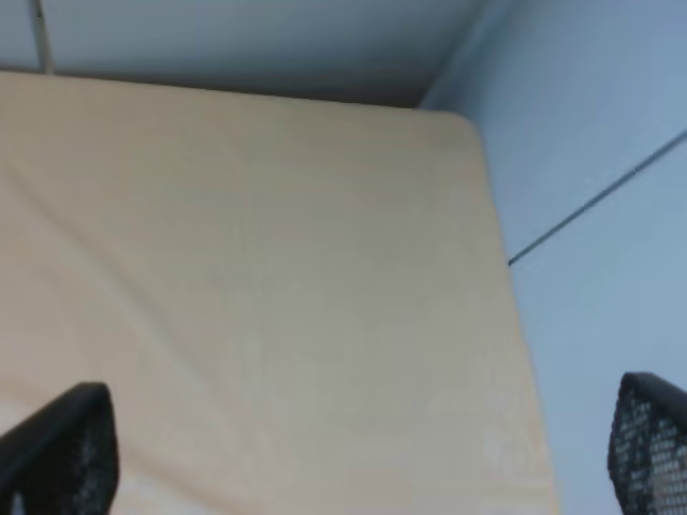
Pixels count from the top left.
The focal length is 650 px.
The camera sees the surface at (439, 344) at a depth of 56.5 cm.
Given the surface at (287, 30) and the surface at (602, 218), the farther one from the lens is the surface at (287, 30).
In terms of distance to the camera, between the surface at (373, 431) and the surface at (449, 46) the larger belongs to the surface at (449, 46).
The z-distance from the camera to the surface at (640, 111) is 46.4 cm.
The surface at (9, 237) has a depth from the camera of 49.5 cm.
Between the surface at (602, 218) and the surface at (449, 46), the distance is 26.2 cm.
